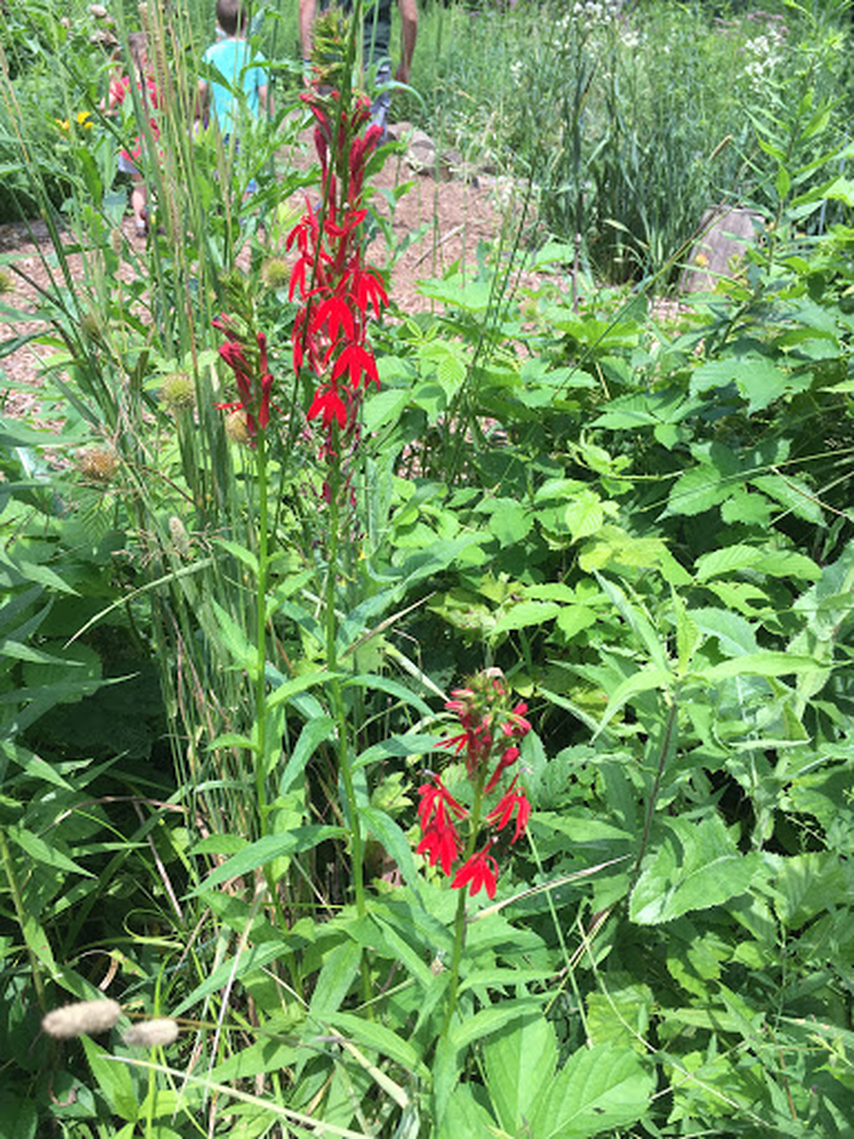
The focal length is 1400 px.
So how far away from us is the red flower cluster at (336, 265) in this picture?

93.5cm from the camera.

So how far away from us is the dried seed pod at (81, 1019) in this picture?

74.8cm from the camera.

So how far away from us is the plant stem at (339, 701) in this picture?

100.3cm from the camera.

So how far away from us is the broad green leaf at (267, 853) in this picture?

98.2cm from the camera.

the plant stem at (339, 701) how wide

Somewhere near 0.6cm.

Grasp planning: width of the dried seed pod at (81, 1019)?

About 1.7cm.

